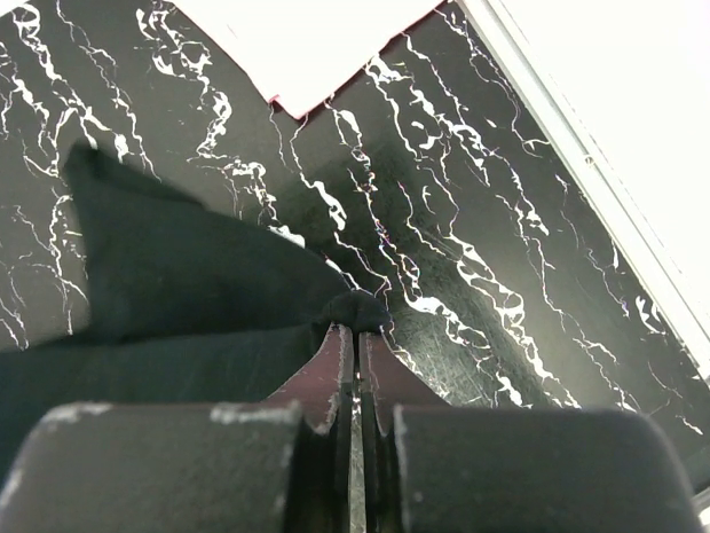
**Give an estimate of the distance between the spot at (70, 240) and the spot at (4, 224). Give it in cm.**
about 7 centimeters

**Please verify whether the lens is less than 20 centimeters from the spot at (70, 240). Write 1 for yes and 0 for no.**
0

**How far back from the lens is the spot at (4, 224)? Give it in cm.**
about 44 centimeters

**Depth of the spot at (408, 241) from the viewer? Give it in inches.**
about 16 inches

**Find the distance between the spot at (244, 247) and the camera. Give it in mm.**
about 414 millimeters

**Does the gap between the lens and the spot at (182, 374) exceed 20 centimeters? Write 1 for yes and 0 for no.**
1

